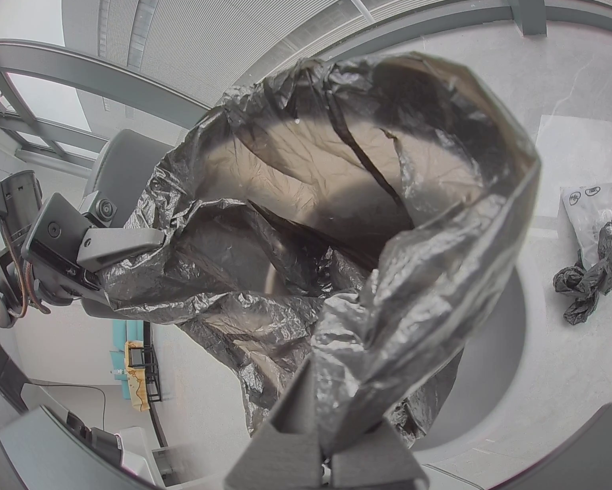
Ranking the point at 196,155 and the point at 193,93 by depth, the farther comes out as the point at 193,93.
Between the point at 187,123 and the point at 155,244, the greater distance from the camera belongs to the point at 187,123.
